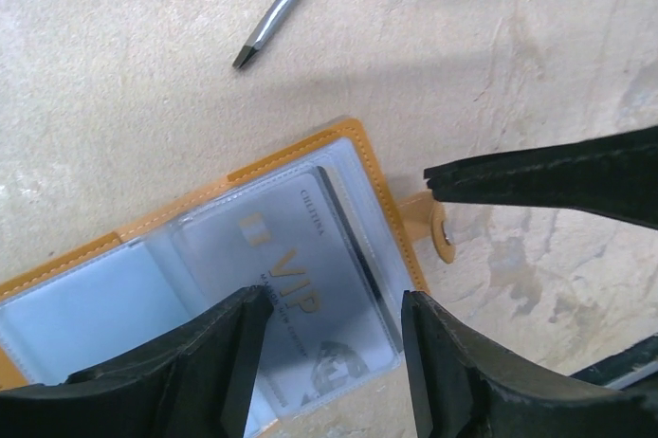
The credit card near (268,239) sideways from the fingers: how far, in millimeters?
left 23
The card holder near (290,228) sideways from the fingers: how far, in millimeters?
left 15
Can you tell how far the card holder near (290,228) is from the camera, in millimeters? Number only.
149
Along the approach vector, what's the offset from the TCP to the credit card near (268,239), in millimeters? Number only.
15
